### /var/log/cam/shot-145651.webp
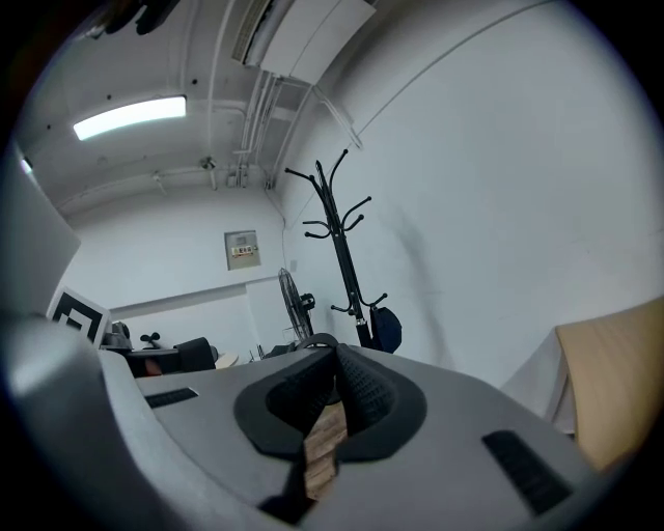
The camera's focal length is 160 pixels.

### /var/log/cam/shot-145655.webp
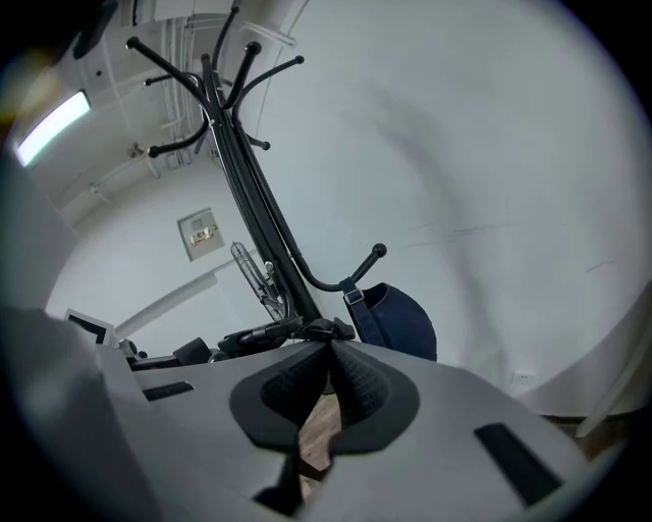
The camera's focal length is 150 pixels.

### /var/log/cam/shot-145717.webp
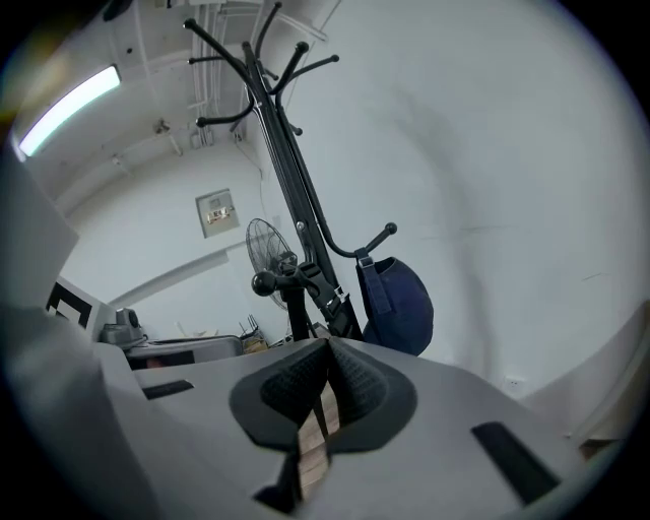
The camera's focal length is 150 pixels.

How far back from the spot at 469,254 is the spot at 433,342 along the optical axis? ~20 cm
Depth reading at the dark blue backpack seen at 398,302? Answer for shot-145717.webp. ~21 cm
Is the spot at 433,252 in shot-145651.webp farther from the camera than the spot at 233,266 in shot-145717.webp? no
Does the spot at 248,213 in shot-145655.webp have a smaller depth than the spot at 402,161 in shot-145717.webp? yes
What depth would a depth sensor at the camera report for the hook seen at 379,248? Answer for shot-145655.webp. ~21 cm
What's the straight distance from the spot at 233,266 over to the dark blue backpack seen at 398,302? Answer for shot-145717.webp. ~207 cm
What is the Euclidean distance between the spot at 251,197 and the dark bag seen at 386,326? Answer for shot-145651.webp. ~285 cm
